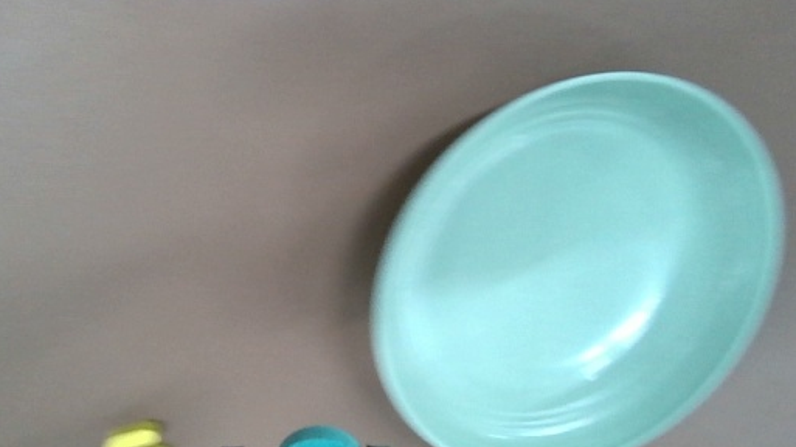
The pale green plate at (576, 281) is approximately 7.7 inches in width.
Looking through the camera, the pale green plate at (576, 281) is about 11.7 inches away.
